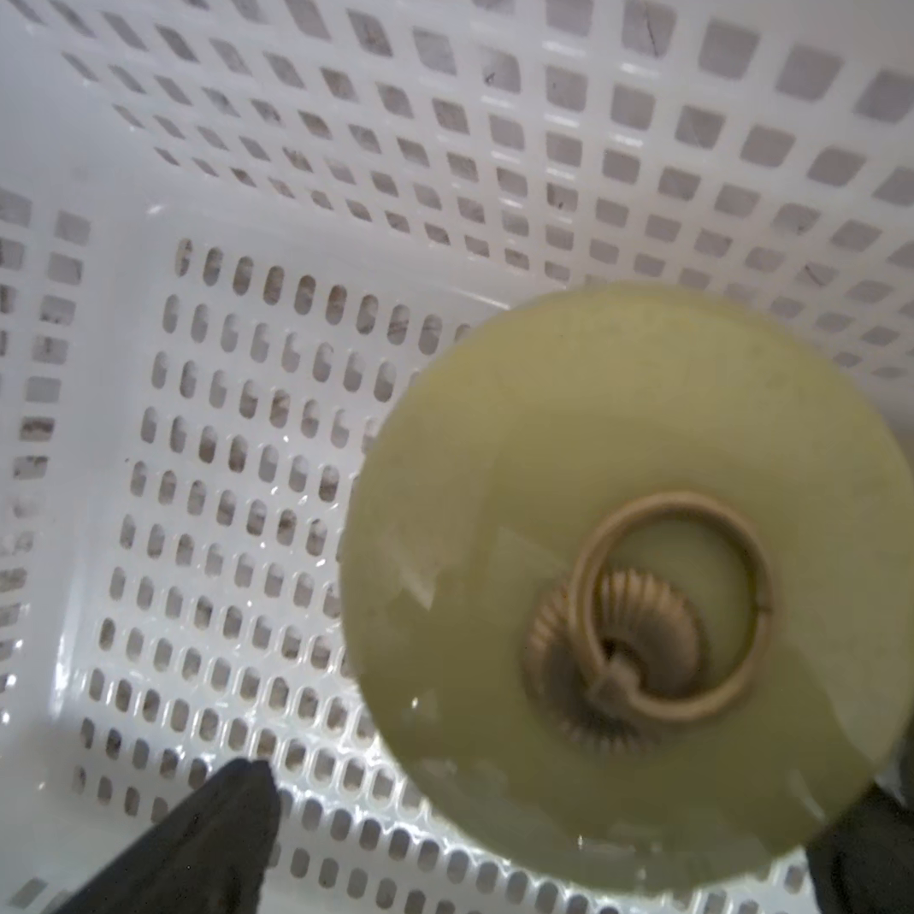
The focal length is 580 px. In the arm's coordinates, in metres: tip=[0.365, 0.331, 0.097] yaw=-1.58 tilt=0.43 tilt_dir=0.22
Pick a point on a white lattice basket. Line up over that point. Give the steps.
White lattice basket: pixel (133, 199)
Spot straight below the gripper: (544, 788)
Gap right in the picture ≈ -0.121 m
Gap up in the picture ≈ 0.114 m
Picture right, in the arm's axes = (cos(yaw), sin(yaw)) = (cos(-1.58), sin(-1.58)) = (-0.009, -1.000)
Picture up, in the arm's axes = (-sin(yaw), cos(yaw)) = (1.000, -0.009)
Move = gap right * picture right + gap up * picture up = -0.121 * (-0.009, -1.000) + 0.114 * (1.000, -0.009) = (0.115, 0.120) m
Goal = tip + move = (0.365, 0.331) + (0.115, 0.120) = (0.480, 0.451) m
Length of the move = sqrt(0.115^2 + 0.120^2) = 0.166 m
Lined up before moving (within 0.02 m)? 0.166 >= 0.02, so no
